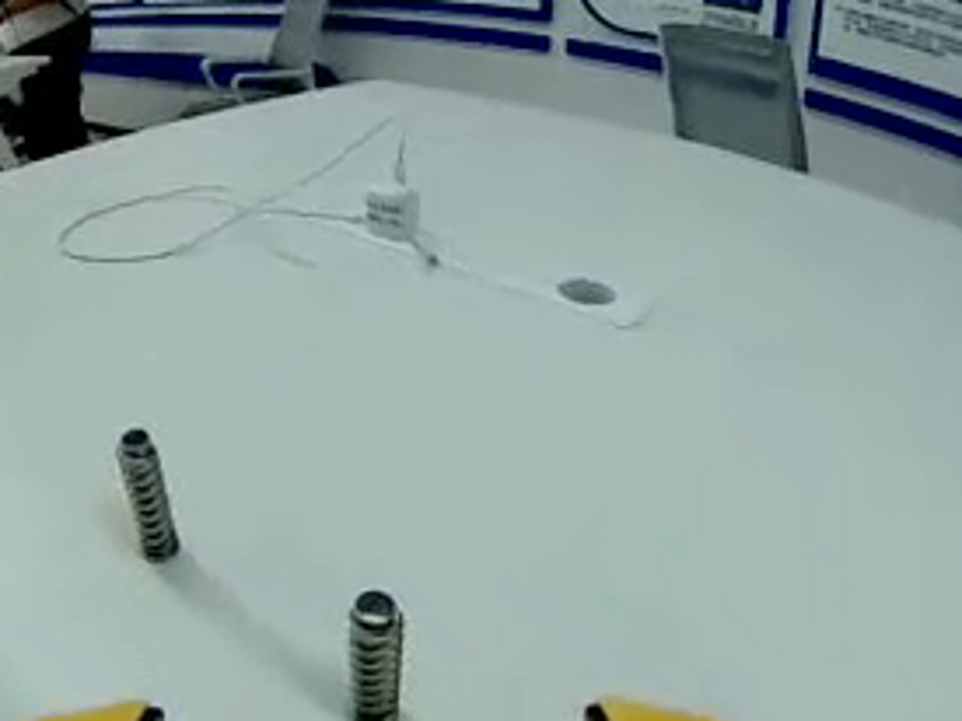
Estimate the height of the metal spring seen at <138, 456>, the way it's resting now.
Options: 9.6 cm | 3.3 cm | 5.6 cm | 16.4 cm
5.6 cm
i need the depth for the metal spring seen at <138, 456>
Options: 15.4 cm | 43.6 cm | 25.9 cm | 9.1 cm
25.9 cm
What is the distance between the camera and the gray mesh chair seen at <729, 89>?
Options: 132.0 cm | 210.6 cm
132.0 cm
